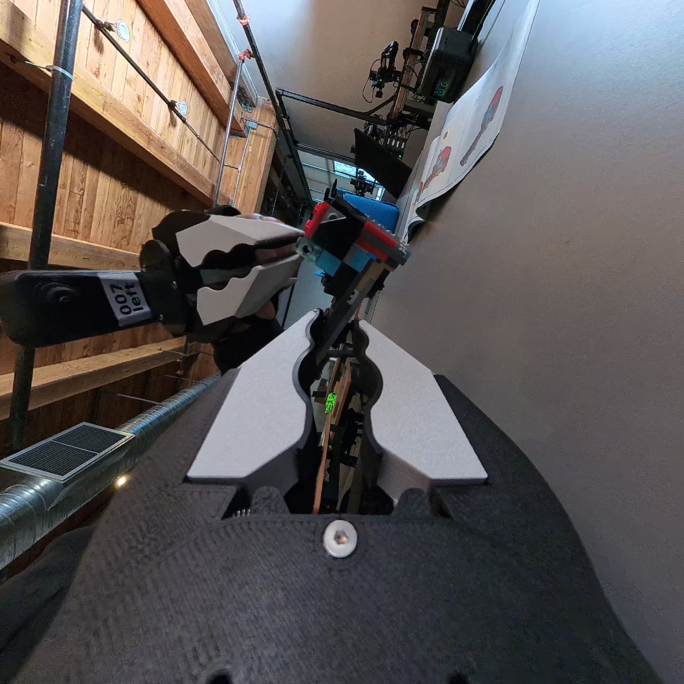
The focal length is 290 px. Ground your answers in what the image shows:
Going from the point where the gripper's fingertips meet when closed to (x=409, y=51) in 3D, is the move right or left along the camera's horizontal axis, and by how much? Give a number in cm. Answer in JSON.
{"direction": "right", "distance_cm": 53.4}

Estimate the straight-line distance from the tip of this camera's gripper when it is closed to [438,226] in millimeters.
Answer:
248

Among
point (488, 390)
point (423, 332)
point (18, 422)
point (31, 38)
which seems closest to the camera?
point (488, 390)

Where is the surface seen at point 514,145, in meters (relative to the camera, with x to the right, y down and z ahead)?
(0.118, -0.134, 0.195)

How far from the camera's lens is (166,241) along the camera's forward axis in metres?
0.21

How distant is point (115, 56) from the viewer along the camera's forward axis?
255.2 cm

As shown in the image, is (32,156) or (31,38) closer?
(31,38)

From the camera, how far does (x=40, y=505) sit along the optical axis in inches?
76.11

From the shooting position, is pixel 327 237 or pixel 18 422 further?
pixel 18 422

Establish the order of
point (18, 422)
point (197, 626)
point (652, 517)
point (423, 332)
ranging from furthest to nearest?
1. point (18, 422)
2. point (423, 332)
3. point (652, 517)
4. point (197, 626)

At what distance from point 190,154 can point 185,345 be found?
8.634ft

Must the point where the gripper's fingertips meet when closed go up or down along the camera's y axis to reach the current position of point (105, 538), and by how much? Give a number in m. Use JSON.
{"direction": "down", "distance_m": 0.051}

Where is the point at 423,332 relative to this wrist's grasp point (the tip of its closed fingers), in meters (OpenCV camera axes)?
(0.081, 0.005, 0.128)

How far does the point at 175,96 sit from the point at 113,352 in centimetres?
311.9

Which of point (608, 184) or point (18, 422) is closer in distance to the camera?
point (608, 184)

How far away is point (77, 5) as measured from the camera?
1.70 m

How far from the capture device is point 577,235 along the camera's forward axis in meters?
0.11

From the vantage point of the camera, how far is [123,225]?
315.1cm

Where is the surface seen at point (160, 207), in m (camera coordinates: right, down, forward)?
(-2.286, -1.694, 3.615)

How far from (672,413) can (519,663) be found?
6.6cm

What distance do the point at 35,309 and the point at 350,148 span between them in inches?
226.46

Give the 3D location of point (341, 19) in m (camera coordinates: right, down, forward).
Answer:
(-0.009, -3.153, 2.802)

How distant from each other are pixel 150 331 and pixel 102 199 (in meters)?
1.84

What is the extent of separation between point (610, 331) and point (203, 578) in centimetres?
12.0

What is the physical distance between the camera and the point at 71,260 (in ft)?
7.75

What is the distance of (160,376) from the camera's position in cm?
457.0

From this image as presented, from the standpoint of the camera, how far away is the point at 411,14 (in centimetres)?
257.8
